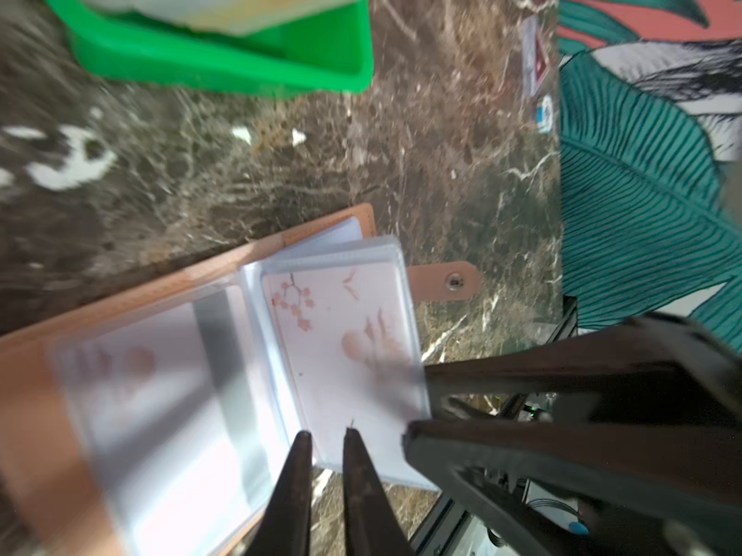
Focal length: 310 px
(1) What lateral correction lines the TCP up with the blossom-printed card at column 341, row 315?
Solution: 0.7 centimetres to the right.
(2) What lateral correction lines the TCP up with the green tray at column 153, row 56?
Solution: 3.7 centimetres to the left.
(3) What's the approach distance from the fingertips to the green tray?
Solution: 2.0 centimetres.
(4) Along the approach direction, how far is the blossom-printed card at column 341, row 315 past the fingertips?
Solution: 3.0 centimetres.
(5) For the tool to point directly at the blossom-printed card at column 341, row 315, does it move up or down in the camera picture?
Solution: Up.
